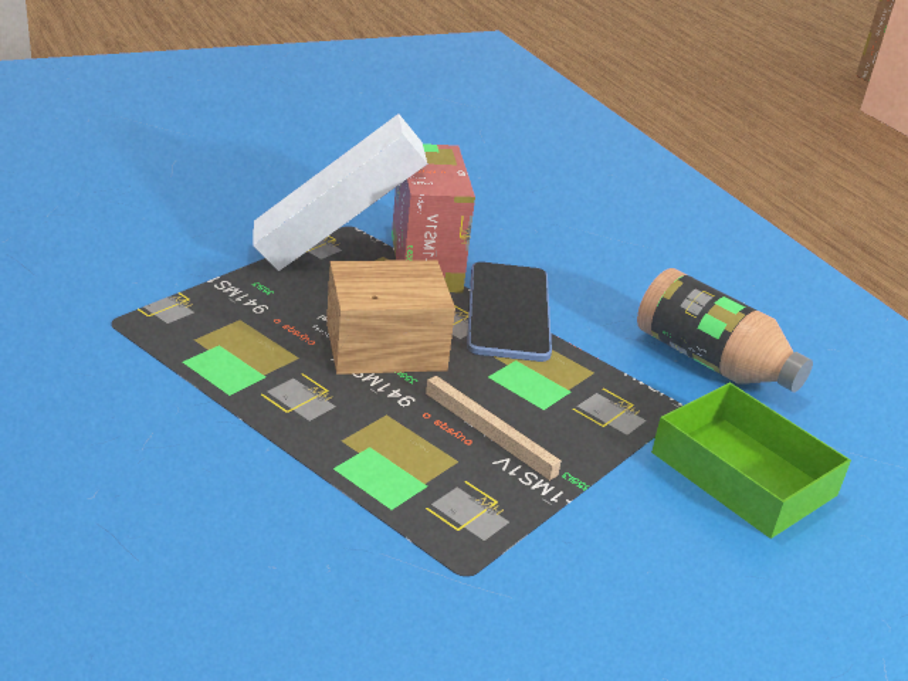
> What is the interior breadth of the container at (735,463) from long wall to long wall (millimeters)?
79 millimetres
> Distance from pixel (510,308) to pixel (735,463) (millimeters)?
245 millimetres
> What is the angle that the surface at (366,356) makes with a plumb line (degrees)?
0°
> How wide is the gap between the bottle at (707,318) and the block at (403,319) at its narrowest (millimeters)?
172 millimetres
